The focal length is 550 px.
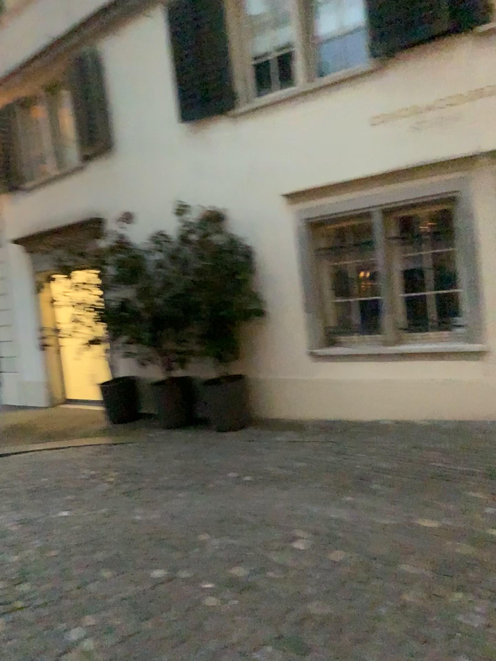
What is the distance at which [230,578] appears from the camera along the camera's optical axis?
2.73 meters

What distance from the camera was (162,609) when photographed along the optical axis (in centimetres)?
252

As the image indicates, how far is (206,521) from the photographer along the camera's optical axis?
11.4ft

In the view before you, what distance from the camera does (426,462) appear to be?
160 inches

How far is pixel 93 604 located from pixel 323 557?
116 centimetres

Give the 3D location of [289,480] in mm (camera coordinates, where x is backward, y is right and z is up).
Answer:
(-4027, 312, -1154)

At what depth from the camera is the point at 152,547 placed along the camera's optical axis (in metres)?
3.20

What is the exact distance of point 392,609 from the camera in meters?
2.31

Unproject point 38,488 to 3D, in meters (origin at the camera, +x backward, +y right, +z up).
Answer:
(-4.61, -1.75, -1.38)

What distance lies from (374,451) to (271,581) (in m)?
2.05

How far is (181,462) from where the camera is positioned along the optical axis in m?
4.82

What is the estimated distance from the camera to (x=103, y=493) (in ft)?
14.0

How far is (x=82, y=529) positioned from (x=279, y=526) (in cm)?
133

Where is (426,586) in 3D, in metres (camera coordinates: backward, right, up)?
(-2.45, 0.80, -1.17)

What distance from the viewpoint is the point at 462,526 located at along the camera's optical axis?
2.98 m
